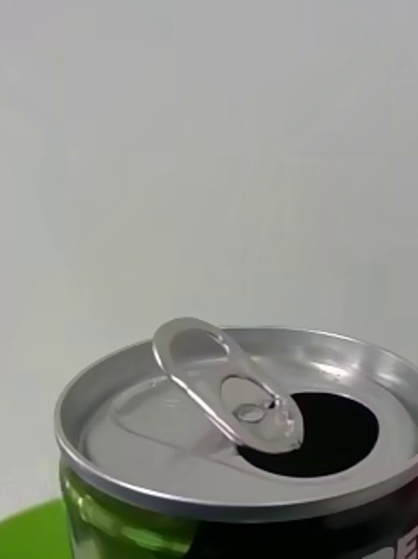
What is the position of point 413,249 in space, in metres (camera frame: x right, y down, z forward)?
(0.113, -0.016, 0.367)

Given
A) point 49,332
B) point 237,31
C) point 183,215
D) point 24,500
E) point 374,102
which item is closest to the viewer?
point 374,102

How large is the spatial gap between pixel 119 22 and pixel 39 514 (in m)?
0.340

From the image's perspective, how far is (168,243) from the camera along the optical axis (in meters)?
0.485

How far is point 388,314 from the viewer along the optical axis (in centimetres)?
38.6

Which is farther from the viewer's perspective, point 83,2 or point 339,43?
point 83,2

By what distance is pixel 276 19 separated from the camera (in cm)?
39.1

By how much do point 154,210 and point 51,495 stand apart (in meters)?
0.368

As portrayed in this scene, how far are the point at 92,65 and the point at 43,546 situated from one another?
341 millimetres

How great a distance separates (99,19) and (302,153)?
0.585ft

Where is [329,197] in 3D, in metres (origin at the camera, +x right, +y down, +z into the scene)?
(0.070, -0.047, 0.394)

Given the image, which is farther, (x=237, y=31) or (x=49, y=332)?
(x=49, y=332)

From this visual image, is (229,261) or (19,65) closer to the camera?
(229,261)

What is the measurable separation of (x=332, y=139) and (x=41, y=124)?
254 millimetres

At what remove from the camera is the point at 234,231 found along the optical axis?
0.445 m

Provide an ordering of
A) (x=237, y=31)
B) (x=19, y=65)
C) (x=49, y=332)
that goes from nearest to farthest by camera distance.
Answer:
1. (x=237, y=31)
2. (x=19, y=65)
3. (x=49, y=332)

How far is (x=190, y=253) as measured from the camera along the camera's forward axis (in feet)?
1.555

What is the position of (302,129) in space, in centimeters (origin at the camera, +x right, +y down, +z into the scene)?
(5.4, -8.5, 39.6)

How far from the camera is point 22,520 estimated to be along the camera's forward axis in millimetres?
466

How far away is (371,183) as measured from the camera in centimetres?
37.5

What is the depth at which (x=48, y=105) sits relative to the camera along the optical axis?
52.9 centimetres

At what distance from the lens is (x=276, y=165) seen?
412 millimetres

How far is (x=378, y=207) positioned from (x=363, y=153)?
0.100 ft
